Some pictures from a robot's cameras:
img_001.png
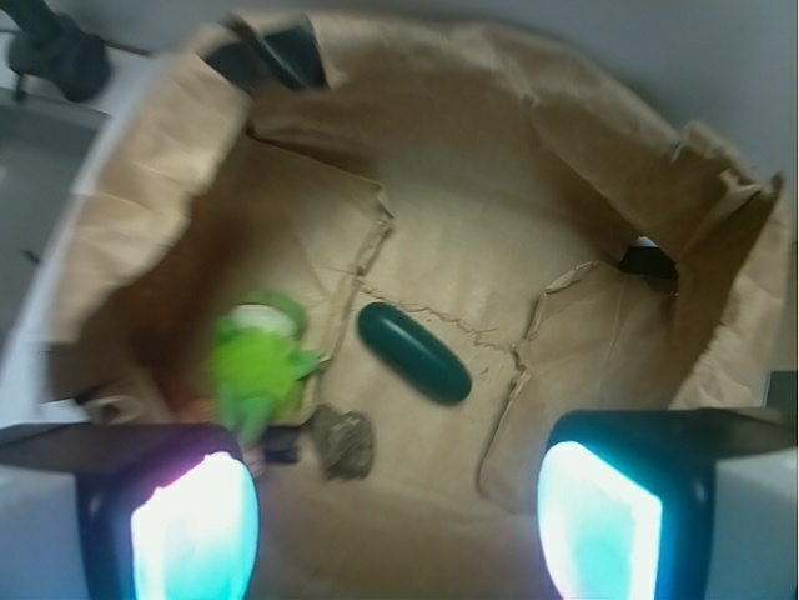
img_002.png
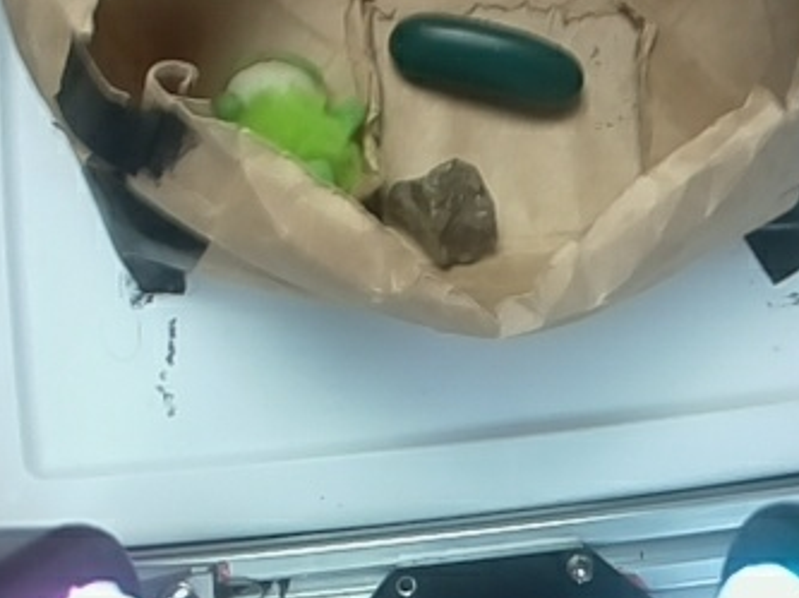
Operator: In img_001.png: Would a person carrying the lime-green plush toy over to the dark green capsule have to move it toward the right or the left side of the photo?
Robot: Right.
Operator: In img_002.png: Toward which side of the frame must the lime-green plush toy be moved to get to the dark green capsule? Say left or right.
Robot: Right.
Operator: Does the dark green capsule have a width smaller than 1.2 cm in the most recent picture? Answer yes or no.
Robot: No.
